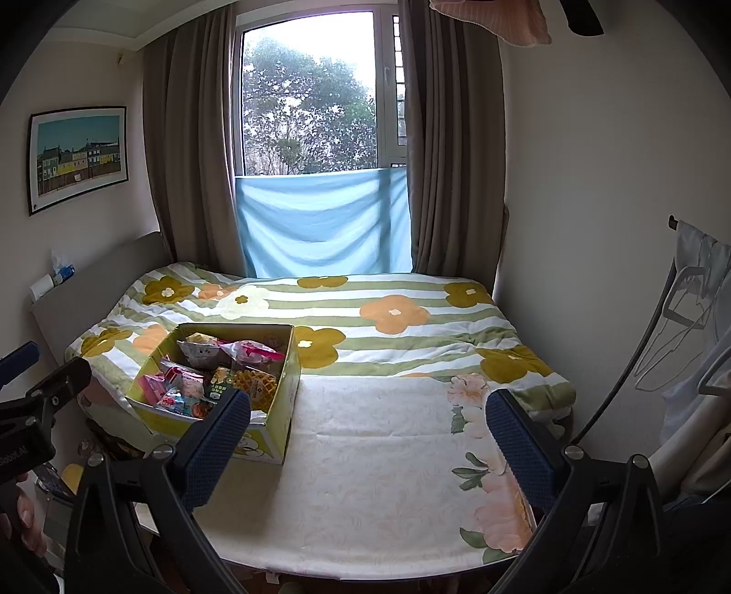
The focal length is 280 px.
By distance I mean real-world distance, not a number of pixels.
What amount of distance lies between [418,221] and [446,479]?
127.0 centimetres

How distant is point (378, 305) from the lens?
1.161 metres

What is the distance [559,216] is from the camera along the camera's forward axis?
0.777 meters

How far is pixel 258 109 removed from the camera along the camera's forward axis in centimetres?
126.0

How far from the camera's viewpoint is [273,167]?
142.8 cm

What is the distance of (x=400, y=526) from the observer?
30.4cm

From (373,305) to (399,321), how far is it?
0.148 meters

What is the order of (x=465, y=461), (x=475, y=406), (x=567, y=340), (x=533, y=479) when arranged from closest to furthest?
1. (x=533, y=479)
2. (x=465, y=461)
3. (x=475, y=406)
4. (x=567, y=340)

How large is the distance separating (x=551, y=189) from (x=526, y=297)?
0.492 m

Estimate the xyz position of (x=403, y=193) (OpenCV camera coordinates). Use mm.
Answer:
(215, -653, 1444)

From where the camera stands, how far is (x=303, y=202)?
1480mm

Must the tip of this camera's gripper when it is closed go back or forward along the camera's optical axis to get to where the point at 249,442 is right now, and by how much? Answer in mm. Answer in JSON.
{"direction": "forward", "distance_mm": 232}

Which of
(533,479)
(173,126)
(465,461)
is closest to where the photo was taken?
(533,479)

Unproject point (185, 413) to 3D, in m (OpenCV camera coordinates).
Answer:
(-0.299, 0.169, 0.374)

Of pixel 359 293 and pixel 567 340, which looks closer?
pixel 567 340

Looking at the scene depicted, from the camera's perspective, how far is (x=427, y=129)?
1115mm

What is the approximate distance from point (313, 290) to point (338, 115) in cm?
100.9

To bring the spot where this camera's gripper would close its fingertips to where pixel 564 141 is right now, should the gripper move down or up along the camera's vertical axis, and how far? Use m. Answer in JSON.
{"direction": "up", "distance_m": 0.621}

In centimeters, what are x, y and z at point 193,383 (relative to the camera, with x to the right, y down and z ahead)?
(-29.9, 12.4, 41.0)

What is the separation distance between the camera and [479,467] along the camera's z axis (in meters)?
0.374

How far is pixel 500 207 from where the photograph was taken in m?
1.223

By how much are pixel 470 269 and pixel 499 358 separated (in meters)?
0.806

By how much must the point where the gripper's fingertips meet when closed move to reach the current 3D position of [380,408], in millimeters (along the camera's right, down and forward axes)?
(28, 143, 370)

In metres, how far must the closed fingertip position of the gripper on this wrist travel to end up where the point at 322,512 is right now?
0.331

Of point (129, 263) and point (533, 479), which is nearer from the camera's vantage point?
point (533, 479)

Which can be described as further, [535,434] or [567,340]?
[567,340]

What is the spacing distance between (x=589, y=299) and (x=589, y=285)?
1.72 inches
